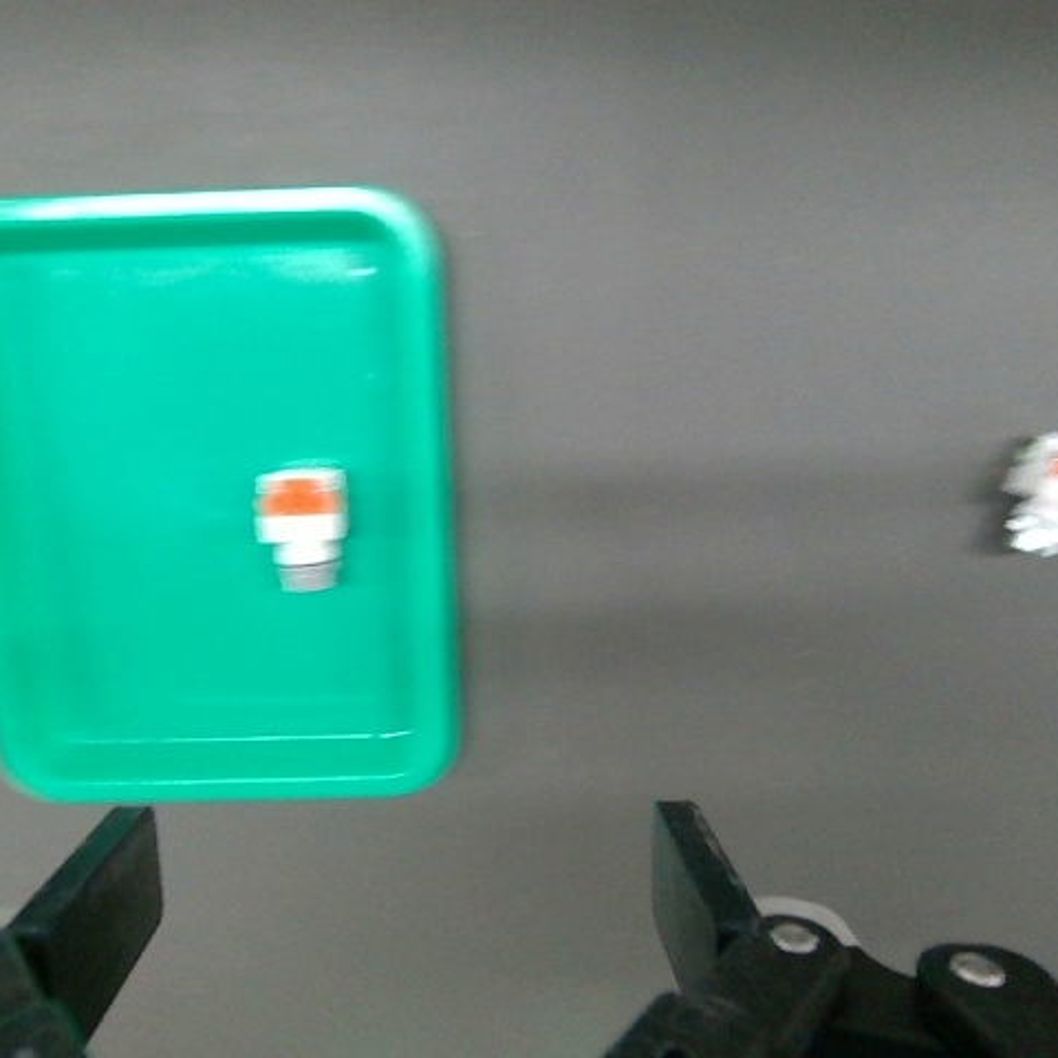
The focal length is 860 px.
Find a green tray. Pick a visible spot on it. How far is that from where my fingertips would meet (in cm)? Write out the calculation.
Where the fingertips would meet: at (409, 861), depth ~ 16.4 cm
Green tray: at (135, 353), depth ~ 45.5 cm
Forward = object depth - fingertip depth = 45.5 - 16.4 = 29.1 cm
Right of the fingertips ~ -16.5 cm
Down from the fingertips ~ -16.1 cm
Straight-line distance = sqrt(forward**2 + right**2 + down**2) = sqrt(29.1**2 + (-16.5)**2 + (-16.1)**2) = 37.1 cm
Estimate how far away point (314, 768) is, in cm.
50.3
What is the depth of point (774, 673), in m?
0.51
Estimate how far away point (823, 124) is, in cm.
42.4
